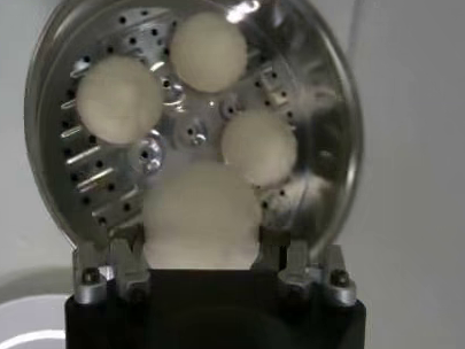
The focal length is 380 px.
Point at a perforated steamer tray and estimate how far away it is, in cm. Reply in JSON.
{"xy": [119, 13], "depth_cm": 36.1}
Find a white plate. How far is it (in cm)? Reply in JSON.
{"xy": [21, 327], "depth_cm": 41.3}
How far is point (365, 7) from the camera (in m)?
0.644
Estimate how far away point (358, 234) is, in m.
0.581
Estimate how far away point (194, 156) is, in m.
0.367
